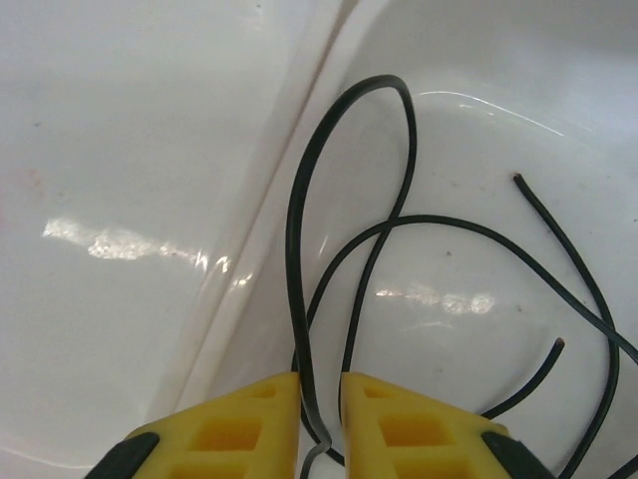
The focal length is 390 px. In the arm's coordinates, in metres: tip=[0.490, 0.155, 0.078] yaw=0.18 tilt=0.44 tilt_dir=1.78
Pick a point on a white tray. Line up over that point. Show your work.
White tray: at (150, 115)
Going straight down, the gripper lands at: (322, 332)
Gap right in the image ~ -0.066 m
Gap up in the image ~ 0.084 m
Image right, in the arm's axes = (cos(yaw), sin(yaw)) = (cos(0.18), sin(0.18)) = (0.984, 0.179)
Image up, in the arm's axes = (-sin(yaw), cos(yaw)) = (-0.179, 0.984)
Move = gap right * image right + gap up * image up = -0.066 * (0.984, 0.179) + 0.084 * (-0.179, 0.984) = (-0.080, 0.071) m
New position = tip + move = (0.490, 0.155) + (-0.080, 0.071) = (0.410, 0.226) m
Length of the move = sqrt((-0.080)**2 + 0.071**2) = 0.107 m
Lined up to begin with (within 0.02 m)? 0.107 >= 0.02, so no
